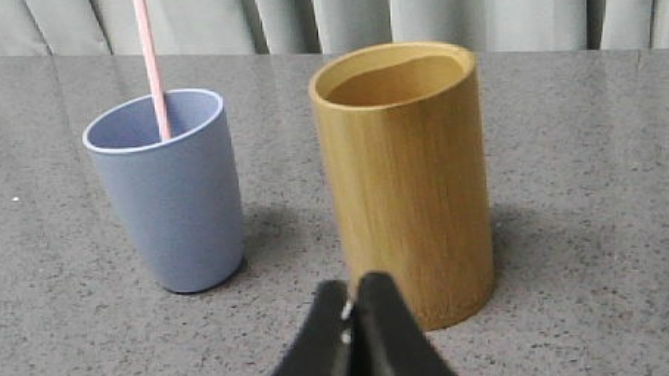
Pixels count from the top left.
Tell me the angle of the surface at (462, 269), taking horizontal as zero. 88 deg
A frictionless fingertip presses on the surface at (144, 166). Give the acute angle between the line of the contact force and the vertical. 85 deg
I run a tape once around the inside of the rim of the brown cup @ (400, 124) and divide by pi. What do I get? 8 cm
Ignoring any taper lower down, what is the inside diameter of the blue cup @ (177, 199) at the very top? 7 cm
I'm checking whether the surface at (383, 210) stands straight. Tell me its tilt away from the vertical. 1 deg
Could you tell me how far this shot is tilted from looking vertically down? 60 deg
